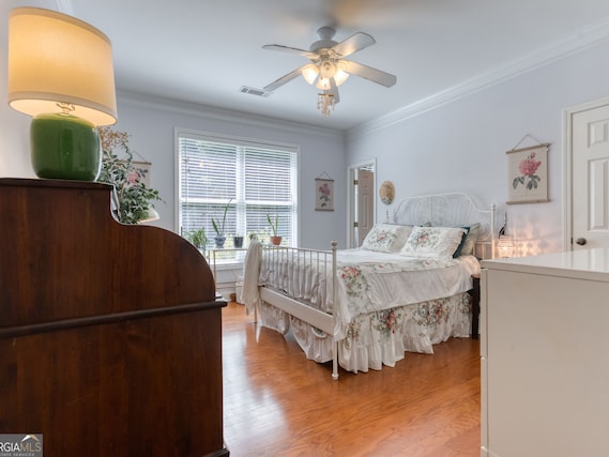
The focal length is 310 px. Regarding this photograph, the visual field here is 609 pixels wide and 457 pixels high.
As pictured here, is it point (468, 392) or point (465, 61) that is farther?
point (465, 61)

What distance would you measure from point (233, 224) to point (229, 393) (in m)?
2.96

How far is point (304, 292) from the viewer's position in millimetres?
2586

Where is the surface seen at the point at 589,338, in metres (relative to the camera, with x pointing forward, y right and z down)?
(0.71, 0.68, 0.26)

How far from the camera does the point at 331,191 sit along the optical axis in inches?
215

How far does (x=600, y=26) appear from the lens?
95.4 inches

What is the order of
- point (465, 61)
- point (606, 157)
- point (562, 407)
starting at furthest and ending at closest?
point (465, 61) > point (606, 157) > point (562, 407)

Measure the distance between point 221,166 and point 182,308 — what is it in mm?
3894

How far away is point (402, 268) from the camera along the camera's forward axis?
8.71ft

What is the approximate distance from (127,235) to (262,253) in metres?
2.41

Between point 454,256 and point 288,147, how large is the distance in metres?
3.07

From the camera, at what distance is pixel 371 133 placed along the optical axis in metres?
5.04

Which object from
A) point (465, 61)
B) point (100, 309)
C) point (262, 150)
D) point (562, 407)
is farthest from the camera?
point (262, 150)

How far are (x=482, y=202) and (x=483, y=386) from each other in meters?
2.98

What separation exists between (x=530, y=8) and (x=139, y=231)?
120 inches

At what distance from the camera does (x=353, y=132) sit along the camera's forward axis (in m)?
5.41

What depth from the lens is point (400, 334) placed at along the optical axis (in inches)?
103

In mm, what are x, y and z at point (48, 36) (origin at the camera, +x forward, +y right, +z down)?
(924, -729, -548)

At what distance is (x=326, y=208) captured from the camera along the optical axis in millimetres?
5418

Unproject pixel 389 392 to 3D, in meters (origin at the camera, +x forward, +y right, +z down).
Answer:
(2.05, 0.56, 1.08)

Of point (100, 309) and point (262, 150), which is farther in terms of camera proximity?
point (262, 150)

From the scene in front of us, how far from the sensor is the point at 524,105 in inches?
120
